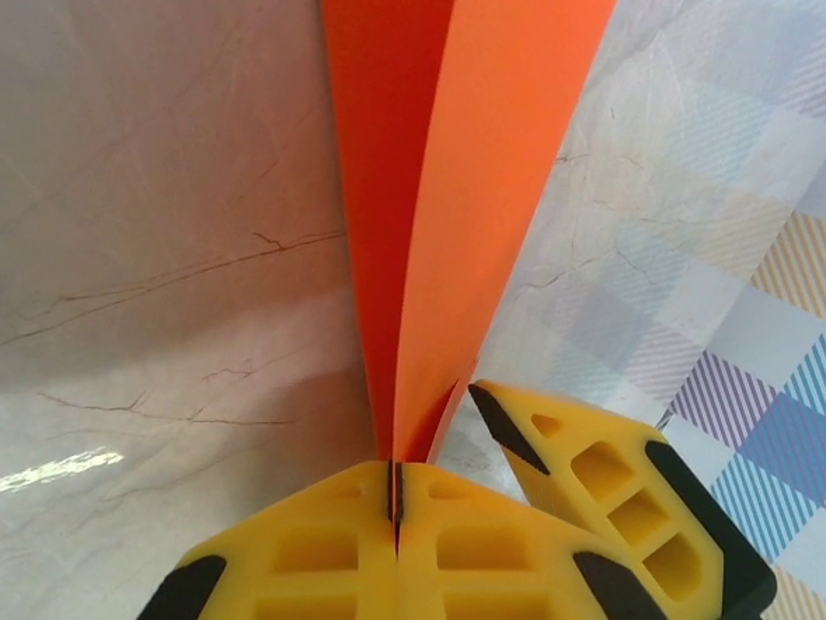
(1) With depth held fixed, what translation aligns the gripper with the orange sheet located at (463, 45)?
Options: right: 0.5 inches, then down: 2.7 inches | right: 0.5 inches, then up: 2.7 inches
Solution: right: 0.5 inches, then up: 2.7 inches
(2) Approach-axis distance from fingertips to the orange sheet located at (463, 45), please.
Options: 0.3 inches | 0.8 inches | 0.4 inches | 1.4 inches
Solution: 1.4 inches
